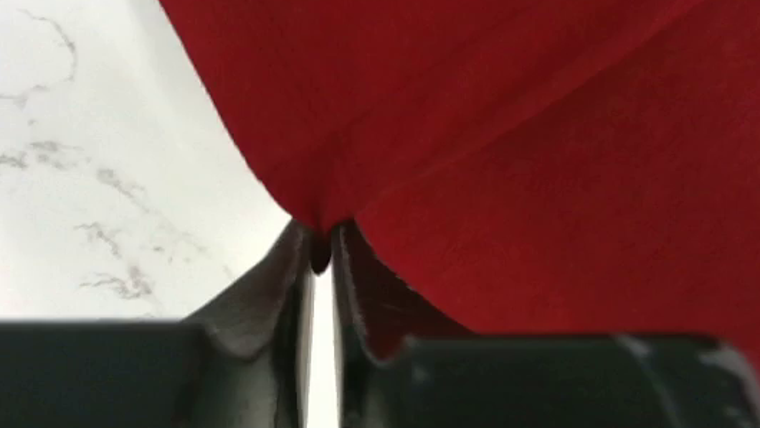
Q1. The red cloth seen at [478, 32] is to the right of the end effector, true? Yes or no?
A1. Yes

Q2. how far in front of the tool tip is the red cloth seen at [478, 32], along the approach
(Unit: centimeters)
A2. 4.7 centimetres

